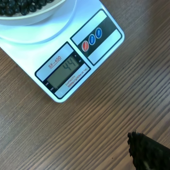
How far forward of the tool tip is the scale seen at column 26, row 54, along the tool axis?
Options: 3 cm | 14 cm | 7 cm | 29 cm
14 cm
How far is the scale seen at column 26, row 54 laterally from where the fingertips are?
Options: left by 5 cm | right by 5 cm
left by 5 cm
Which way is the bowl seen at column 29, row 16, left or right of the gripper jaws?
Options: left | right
left
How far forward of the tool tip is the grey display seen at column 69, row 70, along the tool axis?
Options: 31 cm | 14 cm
14 cm
